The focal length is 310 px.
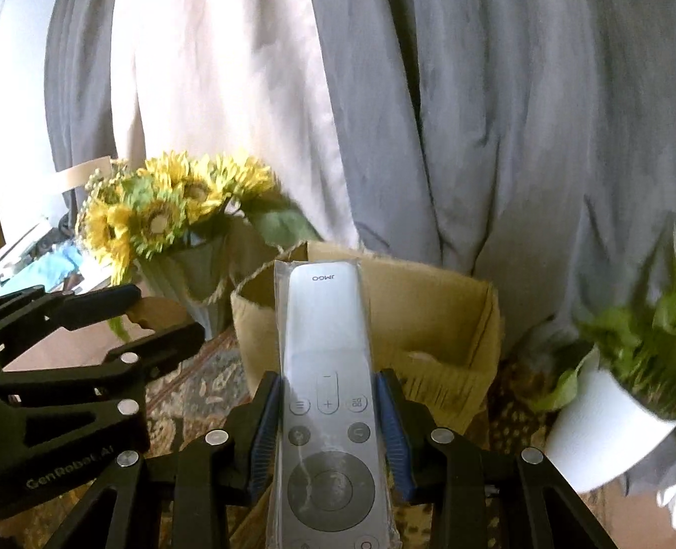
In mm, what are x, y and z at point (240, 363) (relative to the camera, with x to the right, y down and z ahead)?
(-130, 118, 387)

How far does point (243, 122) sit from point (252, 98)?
1.84 inches

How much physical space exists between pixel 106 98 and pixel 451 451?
0.84 meters

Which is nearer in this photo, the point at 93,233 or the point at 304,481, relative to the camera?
the point at 304,481

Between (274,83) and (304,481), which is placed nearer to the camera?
(304,481)

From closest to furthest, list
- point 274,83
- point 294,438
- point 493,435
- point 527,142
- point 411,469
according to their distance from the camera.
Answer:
point 411,469
point 294,438
point 527,142
point 493,435
point 274,83

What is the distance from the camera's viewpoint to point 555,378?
13.28 inches

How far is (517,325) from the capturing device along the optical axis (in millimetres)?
323

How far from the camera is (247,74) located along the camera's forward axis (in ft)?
1.09

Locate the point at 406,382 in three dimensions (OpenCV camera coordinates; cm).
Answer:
(5.1, 7.9, 21.4)

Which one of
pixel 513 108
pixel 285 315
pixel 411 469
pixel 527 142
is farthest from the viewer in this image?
pixel 513 108

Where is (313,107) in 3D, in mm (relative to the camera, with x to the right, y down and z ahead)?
(-33, -242, 400)

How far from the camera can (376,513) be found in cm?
7.5

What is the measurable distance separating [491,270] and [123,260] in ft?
1.30

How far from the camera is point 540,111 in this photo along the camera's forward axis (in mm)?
202

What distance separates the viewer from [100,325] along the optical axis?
17.10 inches

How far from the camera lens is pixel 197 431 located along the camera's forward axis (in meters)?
0.28

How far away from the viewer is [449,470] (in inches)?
2.32

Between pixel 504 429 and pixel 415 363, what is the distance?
0.680 ft

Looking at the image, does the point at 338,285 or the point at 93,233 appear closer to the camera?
the point at 338,285

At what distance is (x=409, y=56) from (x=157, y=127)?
417 millimetres

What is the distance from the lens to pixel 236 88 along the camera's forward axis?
1.194ft
